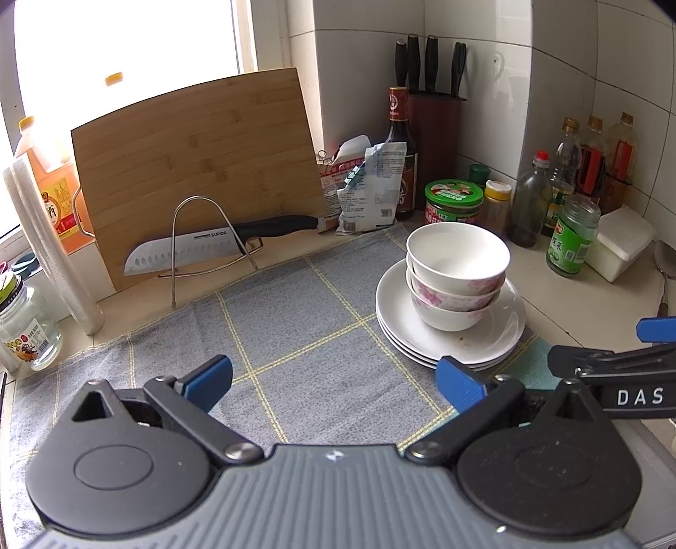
Give the 3D distance separating pixel (401, 226) and the bamboo cutting board located at (199, 169). Use mm. 339
Which is the far one, the bamboo cutting board located at (199, 169) or pixel (373, 172)? pixel (373, 172)
Please tell me the depth of the knife located at (211, 249) as seen from the camera. Use mm. 427
pixel (401, 226) or the cloth located at (296, 330) nearer to camera cloth located at (296, 330)
In terms of depth, which comes first from the camera: pixel (222, 366) or pixel (383, 169)? pixel (222, 366)
How far away does pixel (381, 189) sit from the point where this was shot, in mm? 508
